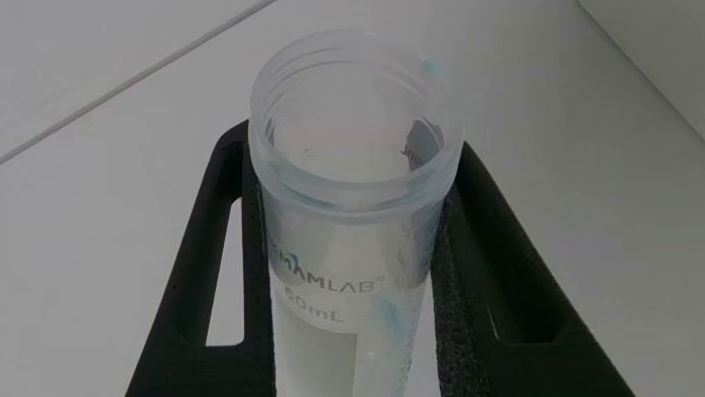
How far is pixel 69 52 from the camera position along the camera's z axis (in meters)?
0.40

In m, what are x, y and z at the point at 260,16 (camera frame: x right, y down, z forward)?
(-0.058, -0.114, 0.402)

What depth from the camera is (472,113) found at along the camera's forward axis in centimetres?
37.7

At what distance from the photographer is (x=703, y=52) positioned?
339mm

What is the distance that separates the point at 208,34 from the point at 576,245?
24.9 centimetres

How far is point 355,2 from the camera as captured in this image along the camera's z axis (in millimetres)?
401

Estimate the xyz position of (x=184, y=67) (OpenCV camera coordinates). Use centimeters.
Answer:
(-10.5, -8.2, 39.6)

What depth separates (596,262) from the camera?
0.35 metres

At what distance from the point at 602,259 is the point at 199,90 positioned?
0.809 feet

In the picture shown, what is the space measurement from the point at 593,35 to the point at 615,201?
10.0 centimetres

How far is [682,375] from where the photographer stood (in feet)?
1.07

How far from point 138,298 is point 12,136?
0.445 ft

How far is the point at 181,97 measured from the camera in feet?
1.28

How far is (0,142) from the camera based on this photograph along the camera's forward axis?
0.39 metres
